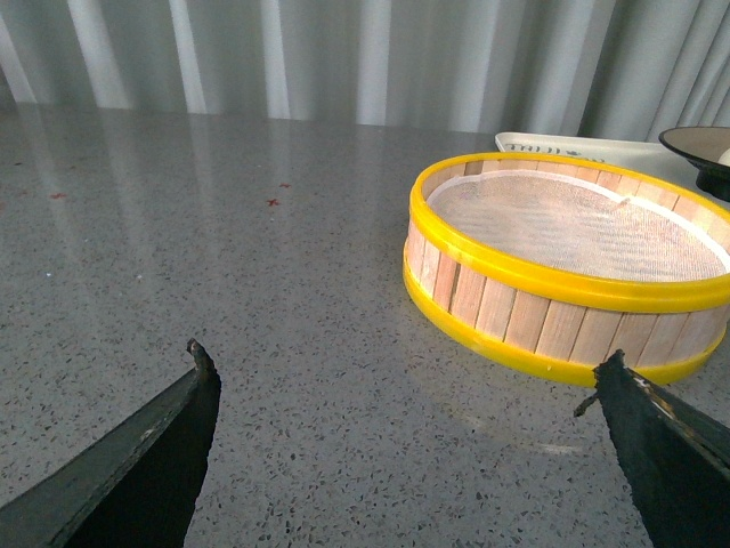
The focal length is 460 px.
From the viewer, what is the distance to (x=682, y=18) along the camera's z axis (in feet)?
1.998

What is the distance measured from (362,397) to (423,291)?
0.293 ft

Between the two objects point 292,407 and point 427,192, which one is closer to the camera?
point 292,407

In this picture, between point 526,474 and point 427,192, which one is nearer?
point 526,474

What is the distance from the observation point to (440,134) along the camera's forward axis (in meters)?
0.728

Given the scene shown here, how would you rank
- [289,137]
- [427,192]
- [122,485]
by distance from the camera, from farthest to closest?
[289,137] → [427,192] → [122,485]

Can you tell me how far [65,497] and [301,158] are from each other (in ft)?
1.833

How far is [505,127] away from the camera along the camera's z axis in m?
0.733

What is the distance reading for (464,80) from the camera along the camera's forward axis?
2.271 feet

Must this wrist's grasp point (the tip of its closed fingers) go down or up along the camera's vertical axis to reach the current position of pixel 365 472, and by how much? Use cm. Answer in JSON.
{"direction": "down", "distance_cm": 6.3}

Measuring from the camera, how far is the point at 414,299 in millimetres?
308

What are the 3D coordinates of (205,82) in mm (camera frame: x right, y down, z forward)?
(-249, -311, 710)

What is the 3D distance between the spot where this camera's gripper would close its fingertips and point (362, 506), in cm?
11.0

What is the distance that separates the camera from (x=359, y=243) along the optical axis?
38.6 cm

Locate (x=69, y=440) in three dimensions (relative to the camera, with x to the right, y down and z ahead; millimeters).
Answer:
(-136, 73, 207)

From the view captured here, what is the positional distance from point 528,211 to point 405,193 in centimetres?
14.4

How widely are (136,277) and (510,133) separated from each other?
23.02 inches

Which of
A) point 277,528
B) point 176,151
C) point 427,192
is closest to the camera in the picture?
point 277,528

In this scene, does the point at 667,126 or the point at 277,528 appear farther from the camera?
the point at 667,126

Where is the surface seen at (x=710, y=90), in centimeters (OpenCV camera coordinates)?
(50.8, -27.9, 66.3)

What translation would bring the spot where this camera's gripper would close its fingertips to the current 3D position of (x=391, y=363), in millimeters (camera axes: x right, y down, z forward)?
(7, 26, 159)

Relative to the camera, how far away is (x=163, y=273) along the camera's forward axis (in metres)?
0.332

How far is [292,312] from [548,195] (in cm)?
25.2

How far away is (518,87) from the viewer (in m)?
0.701

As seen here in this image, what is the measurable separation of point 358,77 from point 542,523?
0.666 metres

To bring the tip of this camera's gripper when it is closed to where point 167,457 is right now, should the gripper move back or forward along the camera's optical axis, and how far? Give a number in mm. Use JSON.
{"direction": "back", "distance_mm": 25}

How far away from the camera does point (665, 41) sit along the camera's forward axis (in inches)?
24.67
